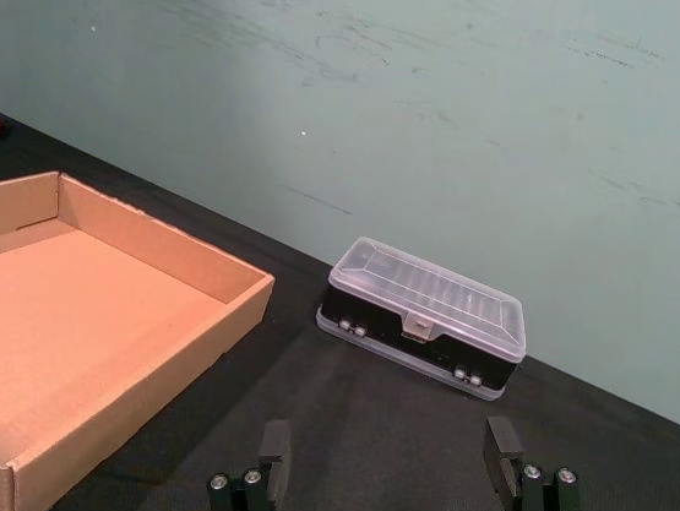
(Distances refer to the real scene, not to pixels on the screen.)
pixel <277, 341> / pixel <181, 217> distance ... 185 millimetres
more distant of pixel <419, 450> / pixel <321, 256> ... pixel <321, 256>
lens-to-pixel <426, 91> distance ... 643 millimetres
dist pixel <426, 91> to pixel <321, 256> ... 301 millimetres
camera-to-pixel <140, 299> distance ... 346 millimetres
